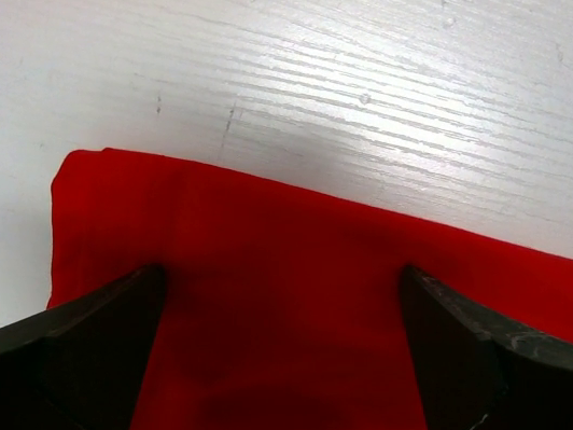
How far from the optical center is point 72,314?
0.10 meters

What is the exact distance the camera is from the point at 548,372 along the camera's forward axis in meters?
0.06

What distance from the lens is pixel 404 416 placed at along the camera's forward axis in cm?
15.7

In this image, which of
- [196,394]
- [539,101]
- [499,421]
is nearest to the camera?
[499,421]

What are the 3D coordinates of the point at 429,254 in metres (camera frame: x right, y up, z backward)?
(0.050, -0.014, -0.147)

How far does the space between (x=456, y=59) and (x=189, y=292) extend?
0.12 metres

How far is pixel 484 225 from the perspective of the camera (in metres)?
0.15

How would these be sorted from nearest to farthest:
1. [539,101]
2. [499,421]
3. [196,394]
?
[499,421], [539,101], [196,394]

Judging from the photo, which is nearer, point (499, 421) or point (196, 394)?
point (499, 421)

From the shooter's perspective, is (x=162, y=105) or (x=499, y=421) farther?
(x=162, y=105)

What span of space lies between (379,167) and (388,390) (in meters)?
0.08

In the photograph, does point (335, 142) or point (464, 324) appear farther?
point (335, 142)

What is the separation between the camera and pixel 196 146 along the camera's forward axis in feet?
0.48

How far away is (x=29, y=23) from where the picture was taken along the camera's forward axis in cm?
14.5

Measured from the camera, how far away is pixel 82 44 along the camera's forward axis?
0.14 meters

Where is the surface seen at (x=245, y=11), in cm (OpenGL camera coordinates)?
(-1.4, 6.6, -14.0)

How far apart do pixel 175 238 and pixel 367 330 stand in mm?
77

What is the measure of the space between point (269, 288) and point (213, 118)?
6.3 cm

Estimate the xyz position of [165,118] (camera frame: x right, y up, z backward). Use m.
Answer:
(-0.042, 0.033, -0.147)

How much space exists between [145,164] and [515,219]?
0.426 ft

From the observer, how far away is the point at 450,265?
0.484ft

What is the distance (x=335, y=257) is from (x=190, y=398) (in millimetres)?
78

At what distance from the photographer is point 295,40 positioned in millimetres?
140
